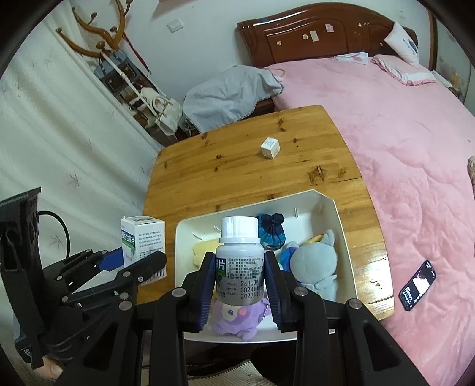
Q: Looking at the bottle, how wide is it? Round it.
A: 0.03 m.
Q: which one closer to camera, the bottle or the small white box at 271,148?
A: The bottle.
